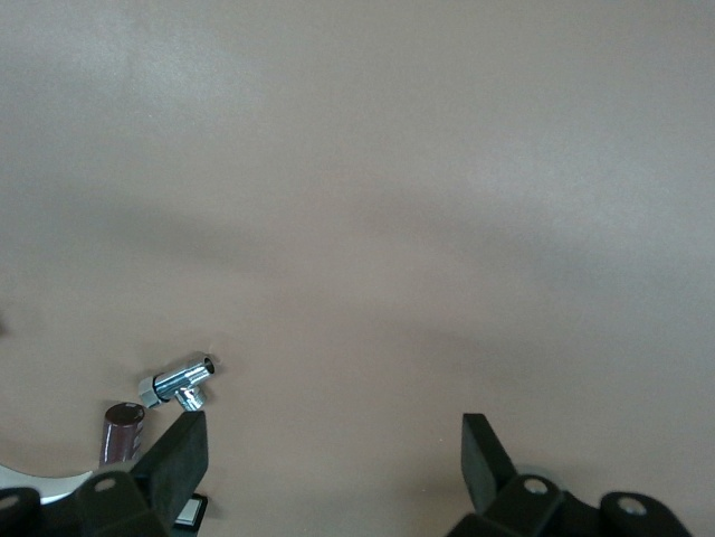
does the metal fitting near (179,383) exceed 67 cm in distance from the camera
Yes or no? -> no
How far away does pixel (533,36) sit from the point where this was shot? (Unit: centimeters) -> About 30.2 cm from the camera.
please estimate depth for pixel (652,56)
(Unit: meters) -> About 0.309 m.
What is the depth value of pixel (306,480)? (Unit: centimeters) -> About 39.5 cm from the camera.
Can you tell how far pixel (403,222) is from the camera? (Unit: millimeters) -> 333 mm.
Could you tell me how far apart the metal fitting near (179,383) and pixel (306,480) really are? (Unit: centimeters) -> My estimate is 15.0 cm.
